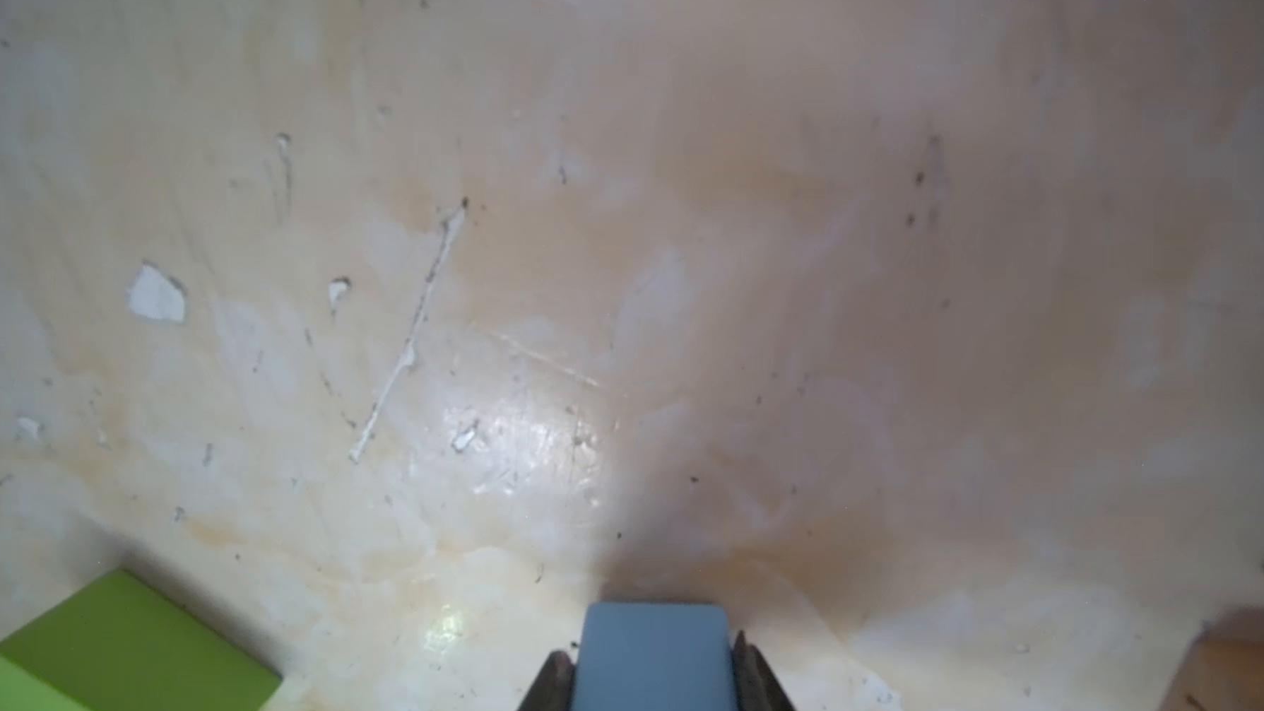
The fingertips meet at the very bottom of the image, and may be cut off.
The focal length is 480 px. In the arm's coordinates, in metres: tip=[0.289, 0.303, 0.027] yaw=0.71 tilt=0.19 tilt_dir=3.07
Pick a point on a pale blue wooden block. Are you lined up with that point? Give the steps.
Pale blue wooden block: at (653, 709)
Spot straight below the gripper: (656, 679)
Error right in the picture ≈ 0.002 m
Error up in the picture ≈ 0.008 m (measured in the arm's xy plane; from this camera angle, the point appears below the landing spot)
Picture right, in the arm's axes = (cos(yaw), sin(yaw)) = (cos(0.71), sin(0.71)) = (0.758, 0.652)
Picture up, in the arm's axes = (-sin(yaw), cos(yaw)) = (-0.652, 0.758)
Move = error right × picture right + error up × picture up = 0.002 × (0.758, 0.652) + 0.008 × (-0.652, 0.758) = (-0.004, 0.007) m
New position = tip + move = (0.289, 0.303) + (-0.004, 0.007) = (0.285, 0.310) m
Distance to move = √((-0.004)² + 0.007²) = 0.008 m
Lined up (within 0.02 m)? 0.008 < 0.02, so yes
